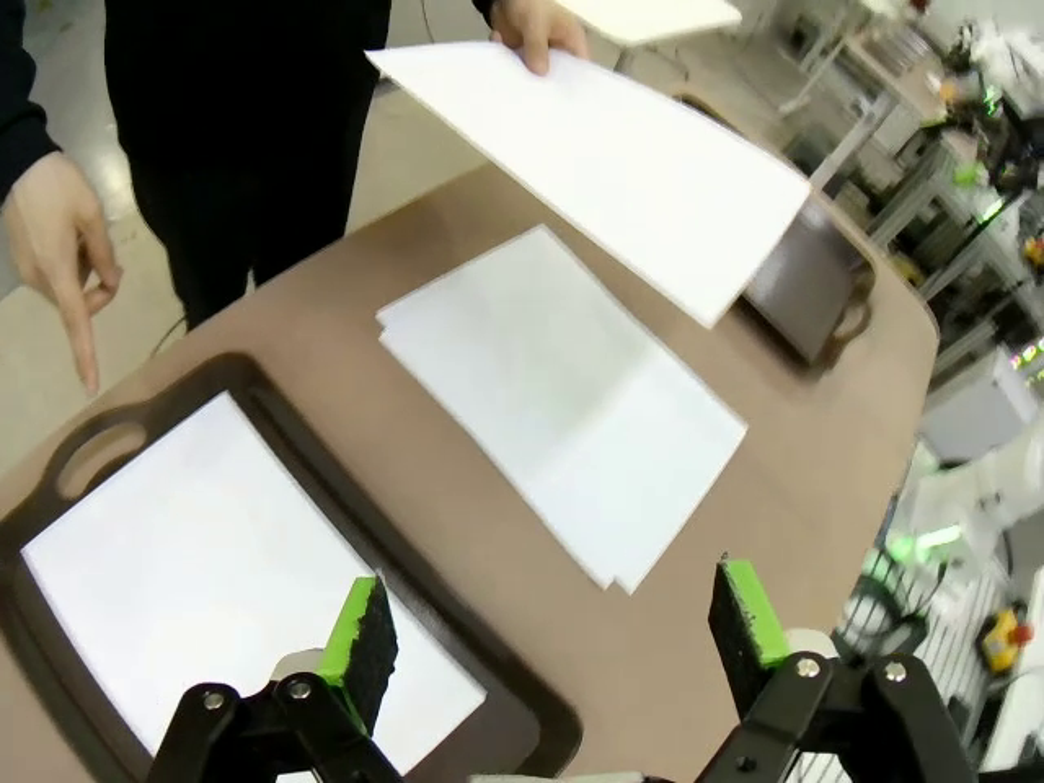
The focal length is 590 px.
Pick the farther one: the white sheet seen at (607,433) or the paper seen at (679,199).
The white sheet, I'd say.

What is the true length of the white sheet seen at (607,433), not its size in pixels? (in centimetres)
I'd put the white sheet seen at (607,433) at 31.1 centimetres.

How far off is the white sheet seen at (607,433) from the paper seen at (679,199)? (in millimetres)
It comes to 223 millimetres.

